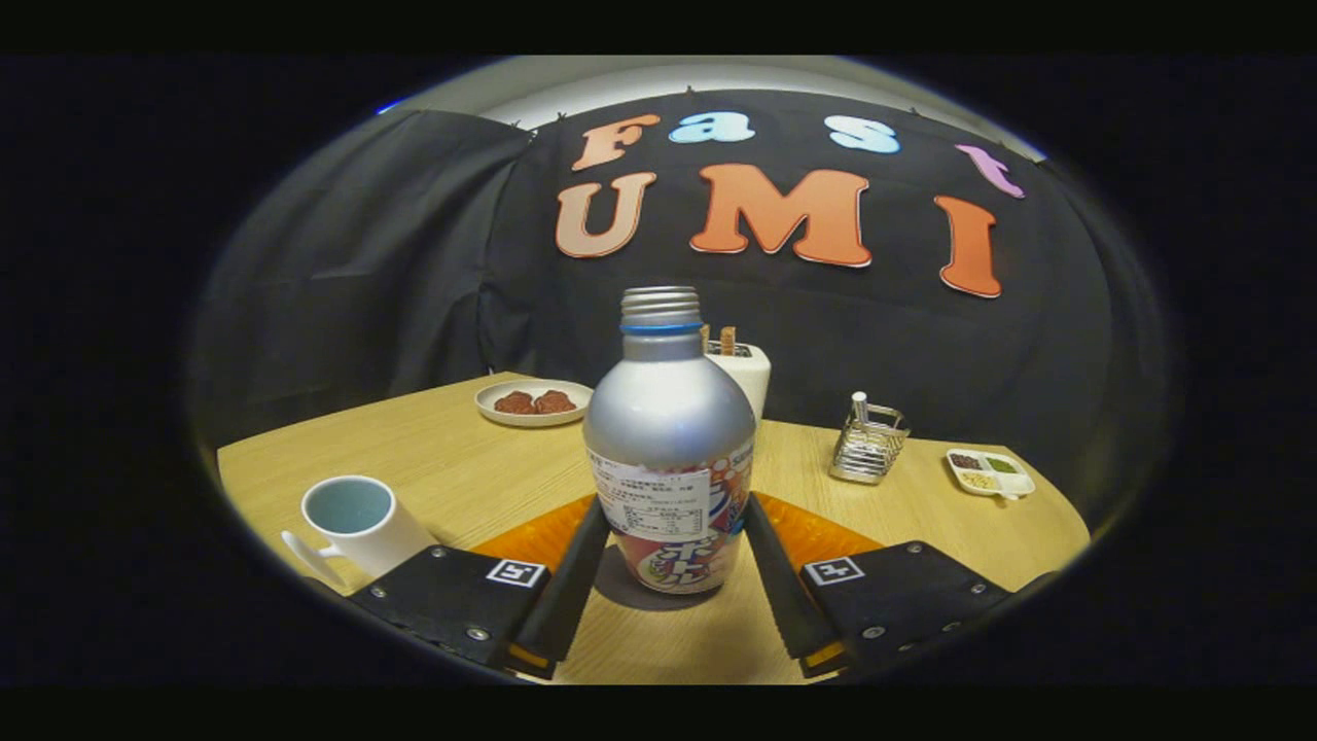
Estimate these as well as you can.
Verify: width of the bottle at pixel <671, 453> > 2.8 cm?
Yes

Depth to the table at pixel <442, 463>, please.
About 35.3 cm

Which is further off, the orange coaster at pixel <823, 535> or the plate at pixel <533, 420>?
The plate

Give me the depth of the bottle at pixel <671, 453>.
About 10.1 cm

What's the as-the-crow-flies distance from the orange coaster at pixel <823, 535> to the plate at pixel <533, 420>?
About 46.9 cm

